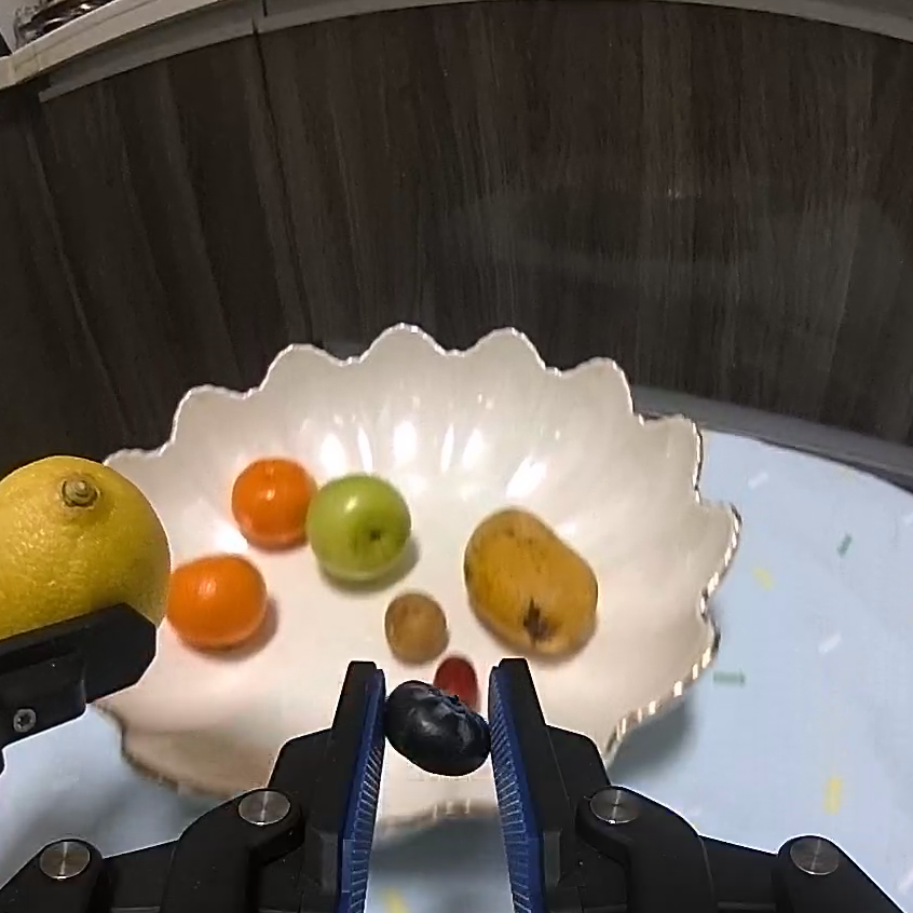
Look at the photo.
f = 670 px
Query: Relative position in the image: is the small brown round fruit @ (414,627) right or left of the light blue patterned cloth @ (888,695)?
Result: left
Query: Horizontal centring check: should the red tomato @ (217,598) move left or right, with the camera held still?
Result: right
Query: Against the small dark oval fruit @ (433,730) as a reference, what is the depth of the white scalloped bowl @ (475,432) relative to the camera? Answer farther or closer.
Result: farther
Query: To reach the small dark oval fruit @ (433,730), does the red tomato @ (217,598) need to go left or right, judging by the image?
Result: right
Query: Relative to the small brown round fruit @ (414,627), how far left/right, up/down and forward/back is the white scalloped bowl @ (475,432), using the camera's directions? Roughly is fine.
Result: right by 30 millimeters / up by 89 millimeters / forward by 93 millimeters
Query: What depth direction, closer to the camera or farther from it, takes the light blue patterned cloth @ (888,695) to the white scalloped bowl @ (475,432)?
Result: farther
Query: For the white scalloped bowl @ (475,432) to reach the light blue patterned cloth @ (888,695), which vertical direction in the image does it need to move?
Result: down
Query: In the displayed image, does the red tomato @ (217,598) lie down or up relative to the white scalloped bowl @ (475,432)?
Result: down
